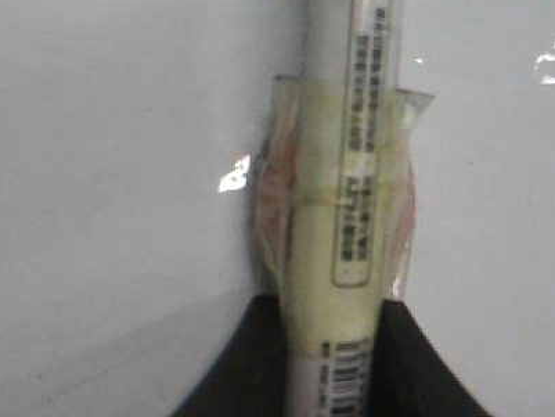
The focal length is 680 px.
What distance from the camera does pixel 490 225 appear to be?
0.438ft

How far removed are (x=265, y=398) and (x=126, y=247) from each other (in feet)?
0.148

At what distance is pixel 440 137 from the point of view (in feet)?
0.424

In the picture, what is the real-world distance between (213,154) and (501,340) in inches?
2.70

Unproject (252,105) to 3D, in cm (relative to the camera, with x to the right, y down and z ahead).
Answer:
(-0.4, -1.8, 12.1)

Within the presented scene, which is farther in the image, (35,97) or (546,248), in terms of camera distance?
(546,248)

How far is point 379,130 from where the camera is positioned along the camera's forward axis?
3.77 inches

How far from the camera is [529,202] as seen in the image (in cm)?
13.5

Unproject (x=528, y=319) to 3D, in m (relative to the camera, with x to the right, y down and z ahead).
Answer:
(0.051, 0.022, 0.138)

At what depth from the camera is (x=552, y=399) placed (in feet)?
0.462

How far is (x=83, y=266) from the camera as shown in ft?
0.392

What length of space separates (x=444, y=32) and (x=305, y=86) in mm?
43

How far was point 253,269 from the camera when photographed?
12.4 cm

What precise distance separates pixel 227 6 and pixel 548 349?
0.306ft

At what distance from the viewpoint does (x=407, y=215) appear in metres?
0.115

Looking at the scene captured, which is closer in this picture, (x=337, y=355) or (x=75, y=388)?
(x=337, y=355)

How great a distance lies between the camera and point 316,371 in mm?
101

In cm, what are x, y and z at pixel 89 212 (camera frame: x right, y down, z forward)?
(-3.2, 0.1, 11.9)

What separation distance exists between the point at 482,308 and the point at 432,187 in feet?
0.087

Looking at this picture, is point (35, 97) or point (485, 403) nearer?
point (35, 97)

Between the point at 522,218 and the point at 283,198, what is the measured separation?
2.20 inches
